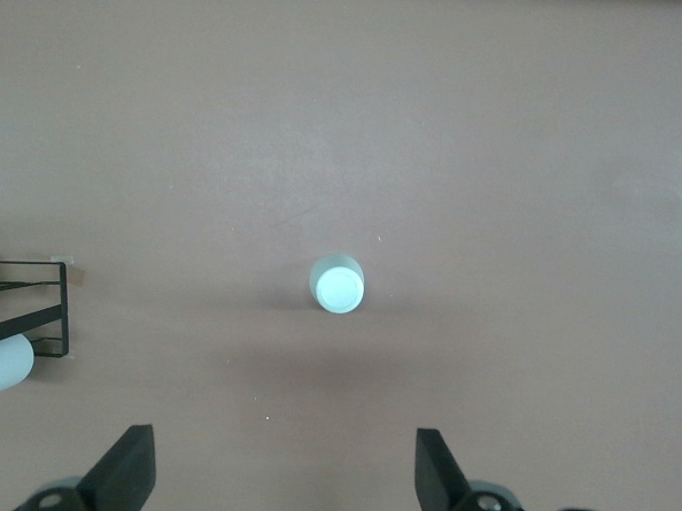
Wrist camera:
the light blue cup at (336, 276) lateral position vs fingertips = 3.5 centimeters right
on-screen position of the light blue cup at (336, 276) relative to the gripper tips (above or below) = above
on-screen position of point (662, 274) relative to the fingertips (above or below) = above
